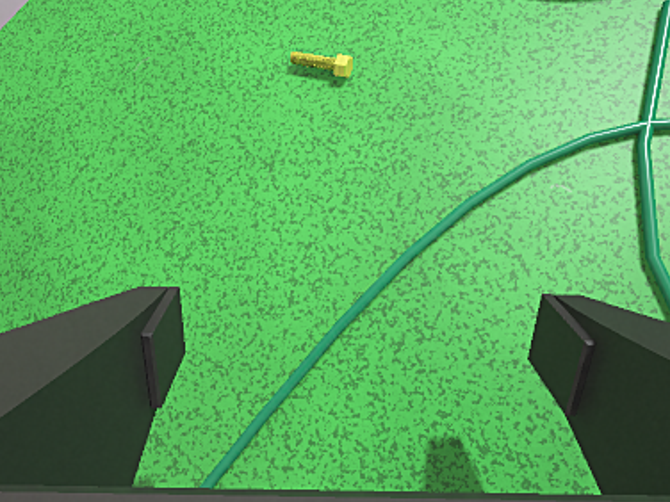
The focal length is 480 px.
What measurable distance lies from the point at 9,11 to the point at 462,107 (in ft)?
1.365

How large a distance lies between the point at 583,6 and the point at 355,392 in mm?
158

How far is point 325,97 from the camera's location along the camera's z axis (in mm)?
186

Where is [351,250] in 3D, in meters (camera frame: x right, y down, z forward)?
(0.006, 0.000, 0.167)

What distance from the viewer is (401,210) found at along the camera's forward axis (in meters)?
0.166

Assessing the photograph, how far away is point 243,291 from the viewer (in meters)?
0.173

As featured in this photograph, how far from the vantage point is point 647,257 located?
0.142 m

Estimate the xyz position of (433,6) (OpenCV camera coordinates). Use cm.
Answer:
(3.9, -9.7, 18.5)

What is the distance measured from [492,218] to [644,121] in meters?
0.055

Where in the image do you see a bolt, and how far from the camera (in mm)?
(325, 63), 184 mm

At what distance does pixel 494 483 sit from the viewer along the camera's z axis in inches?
5.47

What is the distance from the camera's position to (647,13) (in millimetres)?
164

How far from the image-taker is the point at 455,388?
14.8 centimetres

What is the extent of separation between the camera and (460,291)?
0.155m
